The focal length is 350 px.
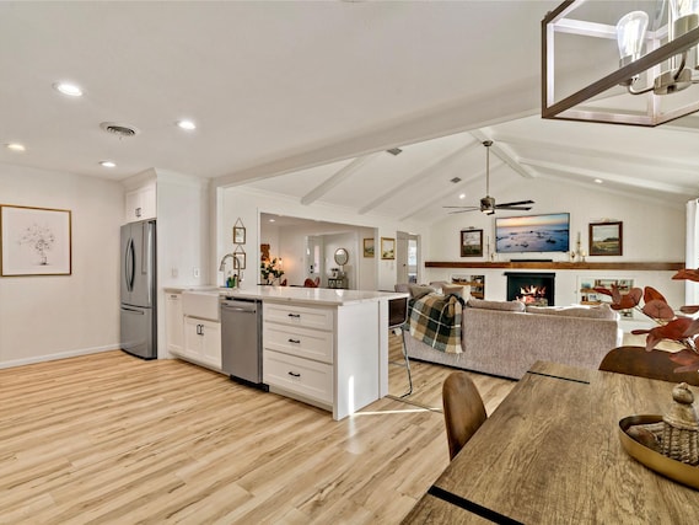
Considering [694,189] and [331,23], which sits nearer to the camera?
[331,23]

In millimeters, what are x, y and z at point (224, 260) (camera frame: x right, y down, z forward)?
(-1685, -32, 4647)

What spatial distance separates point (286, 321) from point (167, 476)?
1350 millimetres

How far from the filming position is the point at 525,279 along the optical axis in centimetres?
825

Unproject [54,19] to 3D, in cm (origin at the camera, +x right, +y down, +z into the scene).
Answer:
(-138, -113, 158)

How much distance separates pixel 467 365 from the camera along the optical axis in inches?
153

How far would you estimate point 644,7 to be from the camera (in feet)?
3.74

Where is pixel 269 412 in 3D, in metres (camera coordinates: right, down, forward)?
(-0.64, 1.18, 2.76)

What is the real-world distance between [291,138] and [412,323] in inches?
94.9

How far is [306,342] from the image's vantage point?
2840 millimetres

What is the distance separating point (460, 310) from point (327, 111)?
2481 millimetres

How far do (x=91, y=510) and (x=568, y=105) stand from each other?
2.53 metres

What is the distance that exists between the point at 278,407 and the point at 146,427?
96 cm

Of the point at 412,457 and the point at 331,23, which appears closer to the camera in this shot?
the point at 331,23

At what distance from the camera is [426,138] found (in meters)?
2.88

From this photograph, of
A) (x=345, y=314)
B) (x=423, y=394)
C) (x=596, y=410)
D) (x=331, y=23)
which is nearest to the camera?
(x=596, y=410)

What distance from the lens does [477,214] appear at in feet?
29.4

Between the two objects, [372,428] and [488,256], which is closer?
[372,428]

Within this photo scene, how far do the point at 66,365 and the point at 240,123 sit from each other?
347 centimetres

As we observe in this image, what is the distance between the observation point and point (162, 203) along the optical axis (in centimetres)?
422

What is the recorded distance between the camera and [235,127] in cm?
295

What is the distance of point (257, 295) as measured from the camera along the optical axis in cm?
320

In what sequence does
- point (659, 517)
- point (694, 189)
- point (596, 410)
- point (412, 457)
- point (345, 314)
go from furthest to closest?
point (694, 189) → point (345, 314) → point (412, 457) → point (596, 410) → point (659, 517)
